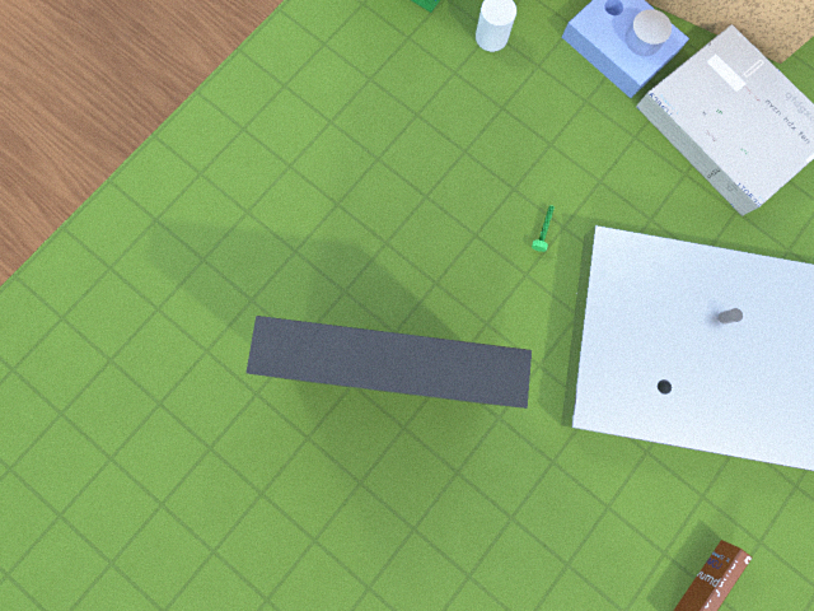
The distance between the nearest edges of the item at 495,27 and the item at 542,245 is 11.9 cm.
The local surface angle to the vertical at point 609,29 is 90°.
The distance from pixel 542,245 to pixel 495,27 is 14.6 cm.
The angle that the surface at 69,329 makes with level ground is 0°.
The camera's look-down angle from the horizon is 80°.
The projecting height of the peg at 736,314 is 1.0 cm.
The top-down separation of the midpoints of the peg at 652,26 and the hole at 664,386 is 23.1 cm.
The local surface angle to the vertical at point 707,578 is 0°.
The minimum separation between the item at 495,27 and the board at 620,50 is 3.8 cm.
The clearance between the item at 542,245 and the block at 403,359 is 8.1 cm.
